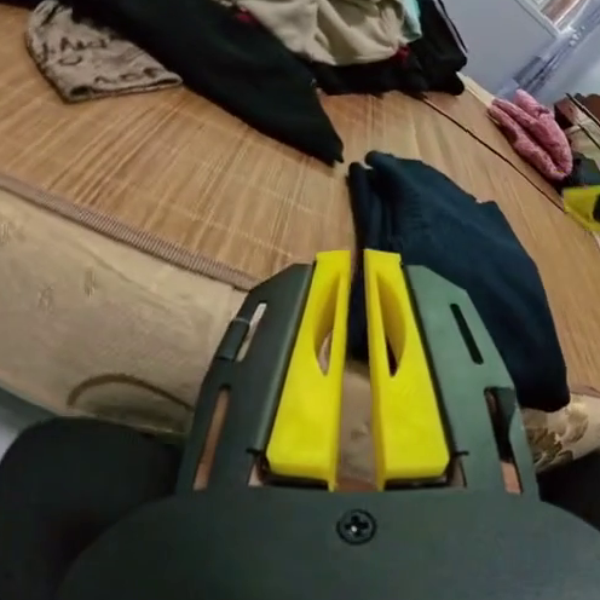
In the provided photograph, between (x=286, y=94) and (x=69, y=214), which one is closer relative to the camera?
(x=69, y=214)

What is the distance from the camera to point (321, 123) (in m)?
0.448

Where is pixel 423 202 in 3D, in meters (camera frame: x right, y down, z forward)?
(0.153, -0.120, 0.392)

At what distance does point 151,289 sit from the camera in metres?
0.271

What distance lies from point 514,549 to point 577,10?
3.470 meters

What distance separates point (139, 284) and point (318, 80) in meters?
0.551

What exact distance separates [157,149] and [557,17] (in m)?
3.326

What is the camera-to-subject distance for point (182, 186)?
32.4 cm

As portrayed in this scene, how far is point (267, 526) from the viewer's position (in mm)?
52

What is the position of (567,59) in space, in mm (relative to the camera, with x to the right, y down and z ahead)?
(2087, -1890, 1713)

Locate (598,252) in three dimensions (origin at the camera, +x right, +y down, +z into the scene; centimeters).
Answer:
(117.9, -16.2, 101.4)

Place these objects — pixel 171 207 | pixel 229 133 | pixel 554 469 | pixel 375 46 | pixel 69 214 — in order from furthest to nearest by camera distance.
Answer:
pixel 375 46 > pixel 554 469 > pixel 229 133 > pixel 171 207 > pixel 69 214

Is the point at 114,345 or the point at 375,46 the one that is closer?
the point at 114,345

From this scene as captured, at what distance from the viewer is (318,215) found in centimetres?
39.2

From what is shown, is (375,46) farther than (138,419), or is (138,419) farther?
(375,46)

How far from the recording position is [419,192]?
39.6 centimetres

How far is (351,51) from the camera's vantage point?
0.571 metres

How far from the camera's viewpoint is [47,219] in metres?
0.247

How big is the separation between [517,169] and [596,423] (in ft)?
2.926

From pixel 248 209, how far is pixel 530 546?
1.137 ft

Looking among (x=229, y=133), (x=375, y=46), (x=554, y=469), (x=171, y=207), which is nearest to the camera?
(x=171, y=207)

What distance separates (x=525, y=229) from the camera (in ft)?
2.306

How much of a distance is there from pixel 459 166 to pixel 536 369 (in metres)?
0.568
